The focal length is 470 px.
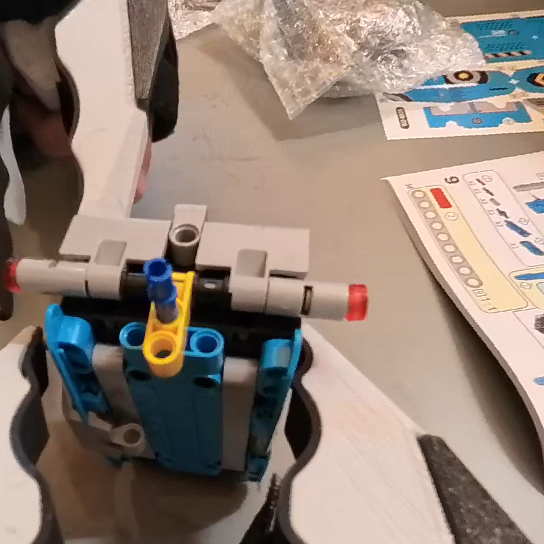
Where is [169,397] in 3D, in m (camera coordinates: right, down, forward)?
(-0.026, 0.031, 0.111)

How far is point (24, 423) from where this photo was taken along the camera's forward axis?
8.4cm

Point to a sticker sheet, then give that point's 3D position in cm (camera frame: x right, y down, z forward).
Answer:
[522, 79], at (14.9, -11.3, 37.1)

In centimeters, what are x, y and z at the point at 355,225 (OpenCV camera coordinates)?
(4.1, -2.1, 28.0)

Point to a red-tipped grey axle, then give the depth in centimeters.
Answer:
(292,296), 10.0 centimeters

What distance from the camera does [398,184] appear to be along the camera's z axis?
0.300m

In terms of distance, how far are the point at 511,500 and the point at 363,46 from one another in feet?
0.843

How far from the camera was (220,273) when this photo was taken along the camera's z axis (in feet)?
0.350

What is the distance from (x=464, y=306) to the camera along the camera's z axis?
23.8cm

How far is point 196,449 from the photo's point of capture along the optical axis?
0.137m

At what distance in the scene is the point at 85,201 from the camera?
14.6 cm

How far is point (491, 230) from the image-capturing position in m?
0.278

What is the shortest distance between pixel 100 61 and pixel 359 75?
0.186m

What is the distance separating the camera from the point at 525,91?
0.363 metres
